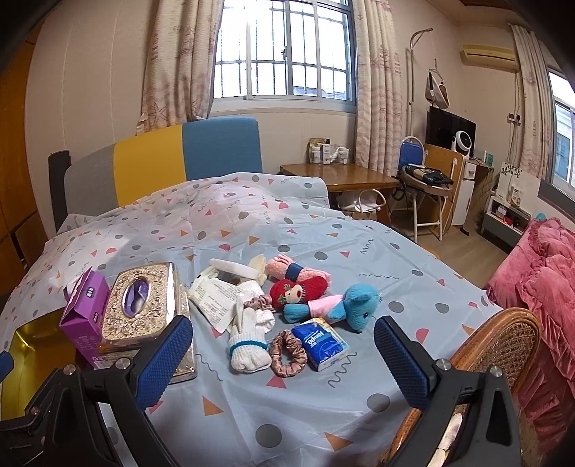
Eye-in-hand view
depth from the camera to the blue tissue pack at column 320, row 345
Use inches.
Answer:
around 11.1 in
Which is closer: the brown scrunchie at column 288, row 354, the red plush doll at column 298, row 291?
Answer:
the brown scrunchie
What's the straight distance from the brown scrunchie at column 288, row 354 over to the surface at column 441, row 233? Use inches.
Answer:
around 74.0 in
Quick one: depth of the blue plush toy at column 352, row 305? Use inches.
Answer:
around 12.3 in
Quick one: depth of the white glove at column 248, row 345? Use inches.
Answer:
around 10.8 in
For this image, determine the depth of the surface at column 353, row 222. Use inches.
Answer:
around 26.1 in
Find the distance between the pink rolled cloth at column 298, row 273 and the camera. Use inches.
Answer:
around 16.0 in
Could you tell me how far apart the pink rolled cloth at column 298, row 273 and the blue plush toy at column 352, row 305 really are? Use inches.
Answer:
around 5.0 in
